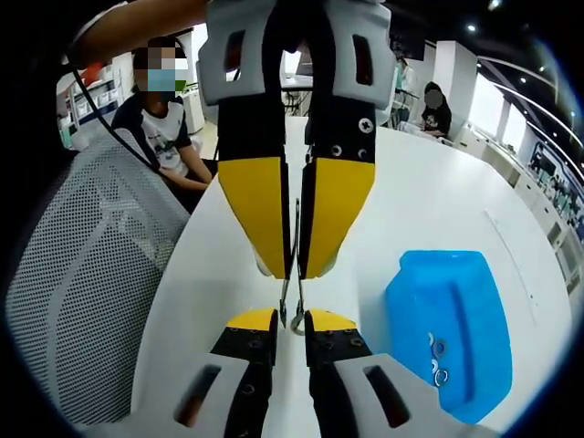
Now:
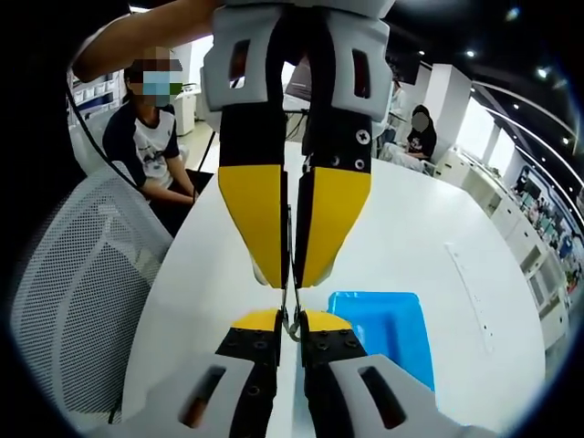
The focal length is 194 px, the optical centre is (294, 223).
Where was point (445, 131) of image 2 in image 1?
[458, 108]
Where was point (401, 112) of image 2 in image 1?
[412, 90]
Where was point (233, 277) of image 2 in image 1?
hidden
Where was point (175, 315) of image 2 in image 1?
[195, 304]
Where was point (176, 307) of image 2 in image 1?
[196, 293]
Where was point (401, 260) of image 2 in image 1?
[449, 224]
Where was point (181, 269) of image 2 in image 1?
[201, 247]
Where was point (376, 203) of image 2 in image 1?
[411, 169]
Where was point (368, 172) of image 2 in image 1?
moved
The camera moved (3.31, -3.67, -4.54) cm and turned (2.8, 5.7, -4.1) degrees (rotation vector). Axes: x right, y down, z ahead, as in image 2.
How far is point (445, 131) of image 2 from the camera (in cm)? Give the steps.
In image 1: (458, 108)
Lens distortion: too large to triangulate
Estimated depth ≈ 279.2 cm
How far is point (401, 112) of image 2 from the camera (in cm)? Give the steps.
In image 1: (412, 90)
Lens distortion: too large to triangulate
Estimated depth ≈ 180.3 cm
